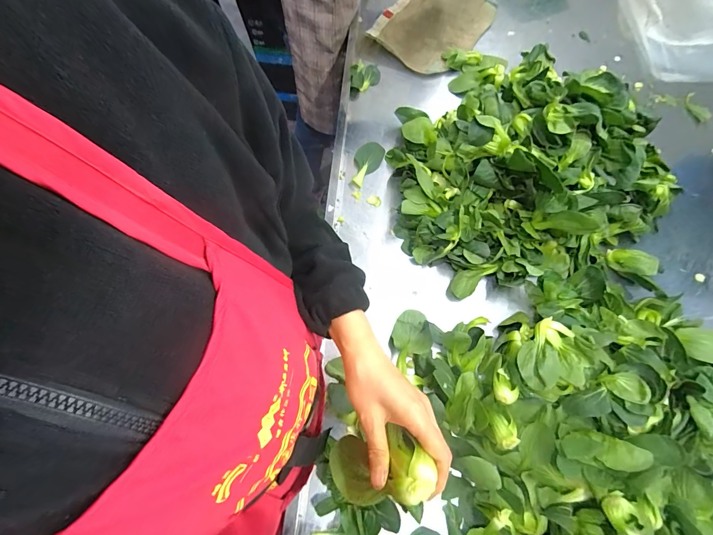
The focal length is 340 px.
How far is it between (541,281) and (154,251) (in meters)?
0.585

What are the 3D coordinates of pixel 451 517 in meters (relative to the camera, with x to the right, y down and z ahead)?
(0.135, 0.357, 0.486)

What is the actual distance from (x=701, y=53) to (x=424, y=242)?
96.2cm

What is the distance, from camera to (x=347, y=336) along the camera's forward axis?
0.353 meters

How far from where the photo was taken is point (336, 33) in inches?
32.32

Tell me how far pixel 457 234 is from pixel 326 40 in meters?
0.601

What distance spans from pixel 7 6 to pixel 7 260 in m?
0.098

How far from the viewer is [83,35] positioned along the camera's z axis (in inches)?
5.85

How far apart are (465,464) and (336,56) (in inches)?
36.72

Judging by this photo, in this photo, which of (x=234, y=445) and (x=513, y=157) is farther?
(x=513, y=157)

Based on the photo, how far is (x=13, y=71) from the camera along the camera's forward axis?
0.133m

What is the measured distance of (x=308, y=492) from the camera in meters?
0.507

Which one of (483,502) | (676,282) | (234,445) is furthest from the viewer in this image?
(676,282)

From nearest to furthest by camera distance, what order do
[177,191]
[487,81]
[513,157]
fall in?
[177,191], [513,157], [487,81]

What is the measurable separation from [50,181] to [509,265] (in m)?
0.577

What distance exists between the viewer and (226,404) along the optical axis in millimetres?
200

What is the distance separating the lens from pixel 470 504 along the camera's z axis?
495 mm

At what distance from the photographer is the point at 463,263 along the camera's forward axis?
598mm

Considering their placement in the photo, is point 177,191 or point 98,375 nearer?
point 98,375

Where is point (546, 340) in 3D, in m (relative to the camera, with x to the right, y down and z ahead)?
(0.281, 0.108, 0.501)

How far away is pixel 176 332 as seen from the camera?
170 millimetres

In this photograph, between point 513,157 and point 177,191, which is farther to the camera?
point 513,157

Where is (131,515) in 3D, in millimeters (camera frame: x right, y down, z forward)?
(-113, 124, 170)
